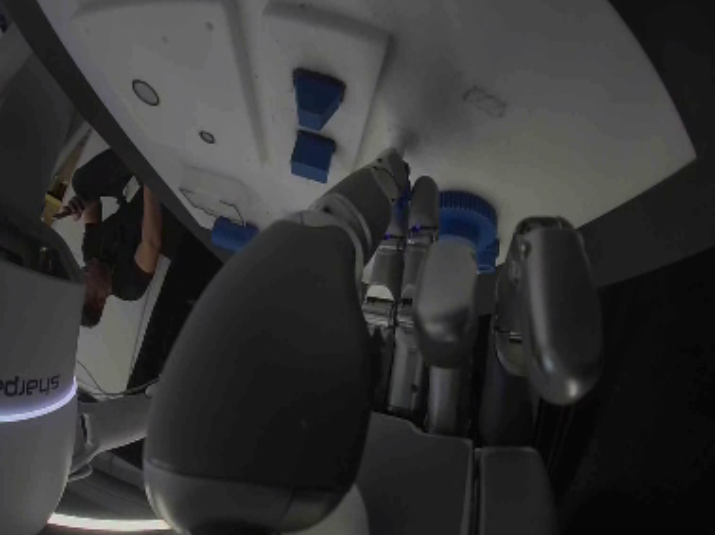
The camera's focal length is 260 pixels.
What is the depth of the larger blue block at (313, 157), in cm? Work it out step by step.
Physical size ~ 1.9 cm
Edges: (294, 152), (329, 161)
Apparent size = sqrt((329 - 294)**2 + (161 - 152)**2) = 36 px
Depth = focal length * physical size / apparent size = 260 * 1.9 / 36 = 13.7 cm
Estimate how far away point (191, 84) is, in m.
0.114
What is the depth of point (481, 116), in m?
0.096
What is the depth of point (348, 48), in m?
0.083
